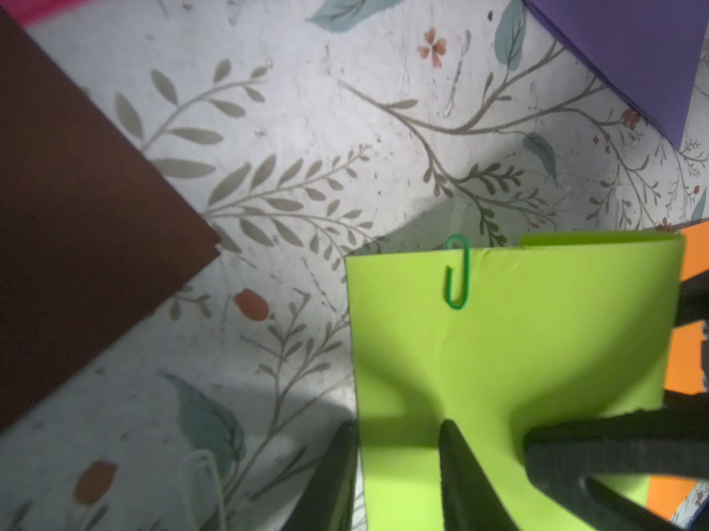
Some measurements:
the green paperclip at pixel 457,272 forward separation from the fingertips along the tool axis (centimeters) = 2.2
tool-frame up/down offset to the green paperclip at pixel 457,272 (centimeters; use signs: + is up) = +4.3
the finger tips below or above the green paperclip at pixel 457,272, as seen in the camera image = below
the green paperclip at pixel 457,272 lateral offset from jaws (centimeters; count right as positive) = +2.0
